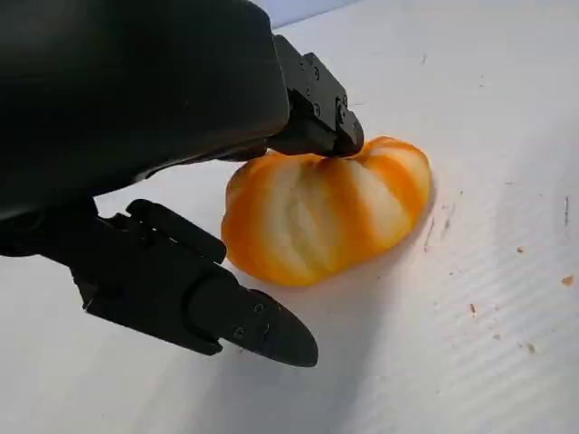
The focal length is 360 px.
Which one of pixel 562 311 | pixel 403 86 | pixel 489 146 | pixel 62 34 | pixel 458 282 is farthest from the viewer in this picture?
pixel 403 86

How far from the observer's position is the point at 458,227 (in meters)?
0.164

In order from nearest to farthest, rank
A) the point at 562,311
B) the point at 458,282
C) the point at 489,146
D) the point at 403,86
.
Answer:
the point at 562,311, the point at 458,282, the point at 489,146, the point at 403,86

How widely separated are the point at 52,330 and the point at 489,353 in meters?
0.272

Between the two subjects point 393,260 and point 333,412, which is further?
point 393,260

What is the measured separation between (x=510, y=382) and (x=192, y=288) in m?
0.107

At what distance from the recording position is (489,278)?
0.467ft

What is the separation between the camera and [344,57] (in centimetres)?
33.3

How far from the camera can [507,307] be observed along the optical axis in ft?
0.434

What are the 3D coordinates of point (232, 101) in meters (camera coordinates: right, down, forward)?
(-0.012, -0.023, 0.071)

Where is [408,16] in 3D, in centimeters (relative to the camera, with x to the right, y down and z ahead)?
(10.7, -19.0, 33.0)

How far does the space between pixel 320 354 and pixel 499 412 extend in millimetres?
67

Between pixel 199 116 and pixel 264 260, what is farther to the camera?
pixel 264 260

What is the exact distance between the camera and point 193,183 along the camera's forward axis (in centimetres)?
30.5

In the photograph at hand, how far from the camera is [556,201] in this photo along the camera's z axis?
15.2 cm

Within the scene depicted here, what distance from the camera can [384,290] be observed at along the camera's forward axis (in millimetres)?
159

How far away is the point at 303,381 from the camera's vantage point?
147 mm

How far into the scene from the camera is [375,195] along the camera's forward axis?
0.155m

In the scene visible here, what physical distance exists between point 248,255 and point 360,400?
0.074 m

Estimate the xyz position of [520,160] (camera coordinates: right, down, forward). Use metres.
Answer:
(0.111, -0.029, 0.174)

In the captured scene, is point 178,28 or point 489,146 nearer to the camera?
point 178,28

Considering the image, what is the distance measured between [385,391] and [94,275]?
0.353 ft
